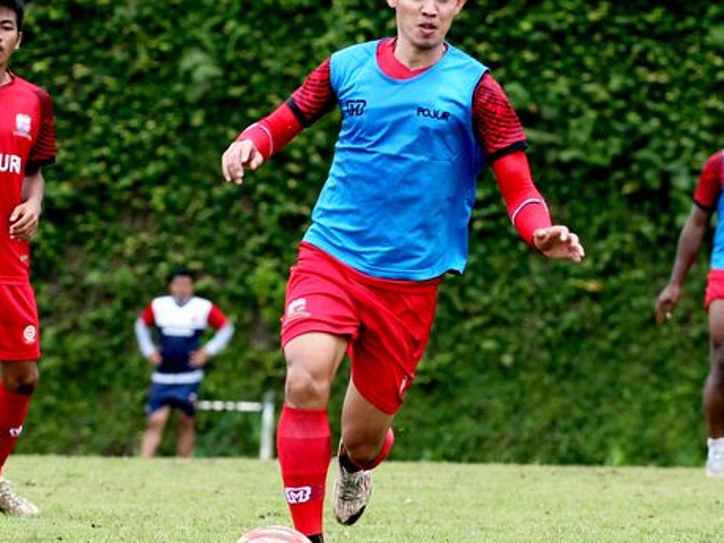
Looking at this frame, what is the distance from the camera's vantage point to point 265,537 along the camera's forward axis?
10.5 m

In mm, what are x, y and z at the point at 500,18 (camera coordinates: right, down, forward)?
(1031, -1881, 27426)

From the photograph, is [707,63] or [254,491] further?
[707,63]

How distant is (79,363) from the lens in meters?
28.5

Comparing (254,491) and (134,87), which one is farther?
(134,87)

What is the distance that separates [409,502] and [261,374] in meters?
9.76

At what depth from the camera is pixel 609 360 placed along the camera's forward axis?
27.4 metres

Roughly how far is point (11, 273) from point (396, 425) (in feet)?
36.9

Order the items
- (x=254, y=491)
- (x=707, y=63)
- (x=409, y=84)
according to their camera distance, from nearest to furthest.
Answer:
(x=409, y=84) → (x=254, y=491) → (x=707, y=63)

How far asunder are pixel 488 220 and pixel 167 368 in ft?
8.86

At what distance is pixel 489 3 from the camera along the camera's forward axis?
27.5 metres

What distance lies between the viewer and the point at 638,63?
27.4 meters

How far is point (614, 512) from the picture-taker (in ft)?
57.2

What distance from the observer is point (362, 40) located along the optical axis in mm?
27406

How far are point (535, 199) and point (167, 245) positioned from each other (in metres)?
16.2

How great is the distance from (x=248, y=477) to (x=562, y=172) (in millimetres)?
6057

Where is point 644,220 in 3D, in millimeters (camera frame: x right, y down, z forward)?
(2085, -379, 27260)

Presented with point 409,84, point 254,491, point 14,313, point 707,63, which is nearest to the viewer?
point 409,84

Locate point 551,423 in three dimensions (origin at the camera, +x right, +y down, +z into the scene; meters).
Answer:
(1.41, 1.13, 27.52)

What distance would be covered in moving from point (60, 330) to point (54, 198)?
1.04 meters

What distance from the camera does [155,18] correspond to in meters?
28.3

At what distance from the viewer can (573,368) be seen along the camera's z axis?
2750cm
